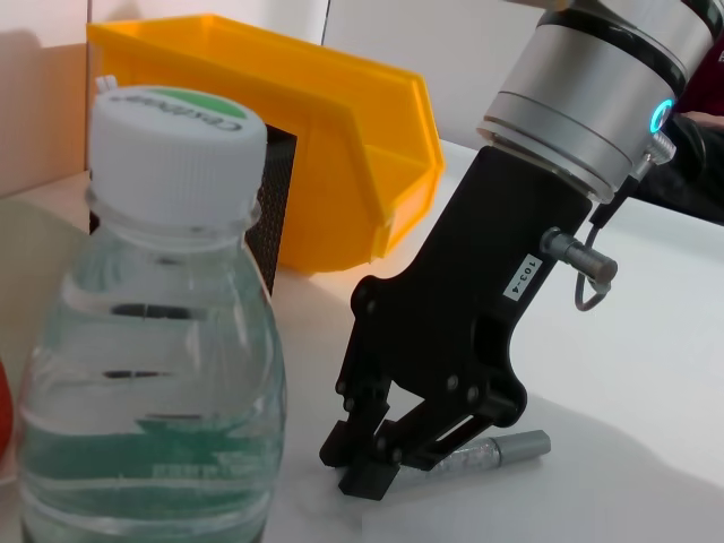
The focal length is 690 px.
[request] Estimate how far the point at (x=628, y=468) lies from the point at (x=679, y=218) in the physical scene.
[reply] 45.4 cm
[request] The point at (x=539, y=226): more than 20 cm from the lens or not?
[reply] yes
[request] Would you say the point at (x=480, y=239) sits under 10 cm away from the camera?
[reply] no
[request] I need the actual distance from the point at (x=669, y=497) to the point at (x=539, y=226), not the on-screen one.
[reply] 18.4 cm
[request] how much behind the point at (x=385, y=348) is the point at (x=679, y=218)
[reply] 46.4 cm
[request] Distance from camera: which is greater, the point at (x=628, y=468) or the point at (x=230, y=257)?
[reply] the point at (x=628, y=468)
